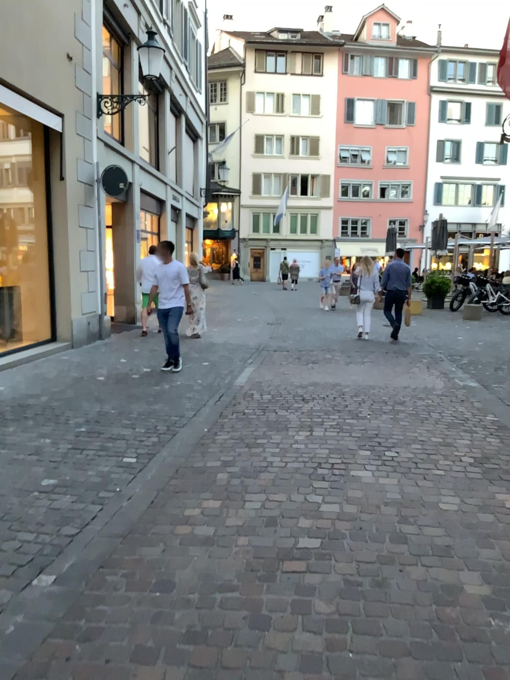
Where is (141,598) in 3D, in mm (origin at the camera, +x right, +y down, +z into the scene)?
(-464, 1087, 2332)

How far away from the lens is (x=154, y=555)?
2.69m

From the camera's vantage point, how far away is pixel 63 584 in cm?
246

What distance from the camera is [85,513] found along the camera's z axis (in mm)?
3184

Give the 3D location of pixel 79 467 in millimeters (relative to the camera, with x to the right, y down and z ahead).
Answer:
(-1179, 914, 3850)

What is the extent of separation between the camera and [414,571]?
251 cm

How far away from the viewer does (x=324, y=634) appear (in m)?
2.07

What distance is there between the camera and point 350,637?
2.06 meters

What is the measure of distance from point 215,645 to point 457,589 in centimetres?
104

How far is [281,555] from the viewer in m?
2.65

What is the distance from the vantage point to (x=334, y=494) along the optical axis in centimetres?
339

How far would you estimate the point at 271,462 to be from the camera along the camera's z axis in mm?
3965

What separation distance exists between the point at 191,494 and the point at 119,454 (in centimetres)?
94

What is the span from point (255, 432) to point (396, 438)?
113cm

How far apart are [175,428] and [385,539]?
2.42 meters

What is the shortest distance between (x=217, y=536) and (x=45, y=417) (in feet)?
8.84

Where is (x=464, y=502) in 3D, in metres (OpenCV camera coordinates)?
(1.21, 0.97, 3.26)
